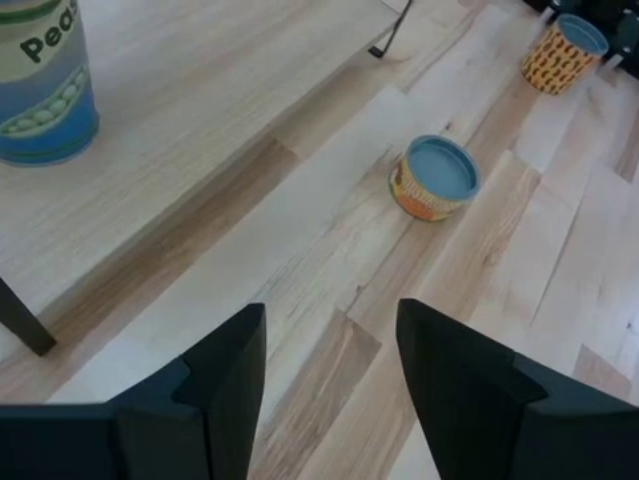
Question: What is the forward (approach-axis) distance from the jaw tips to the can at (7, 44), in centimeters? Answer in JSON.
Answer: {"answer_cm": 9.6}

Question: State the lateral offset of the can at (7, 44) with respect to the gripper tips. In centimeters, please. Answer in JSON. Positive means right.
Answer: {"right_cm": -12.7}

